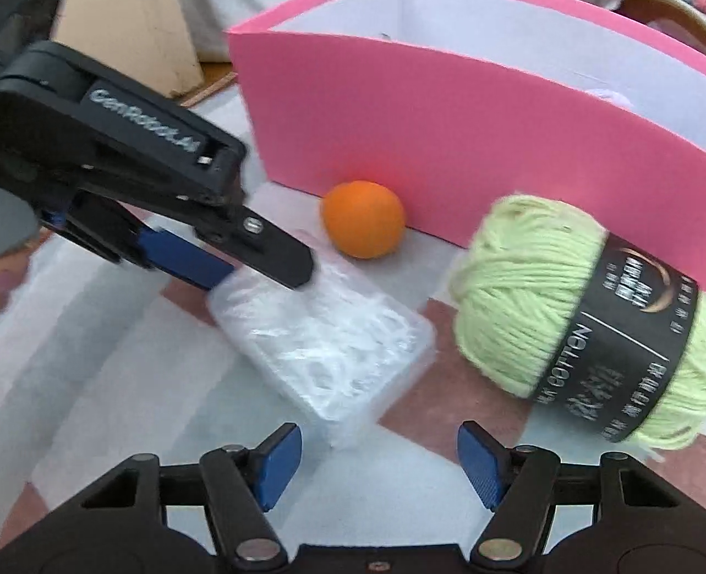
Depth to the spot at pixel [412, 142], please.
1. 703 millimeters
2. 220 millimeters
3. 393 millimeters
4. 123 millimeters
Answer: 2.
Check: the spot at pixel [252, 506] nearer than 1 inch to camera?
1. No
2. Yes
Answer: 1.
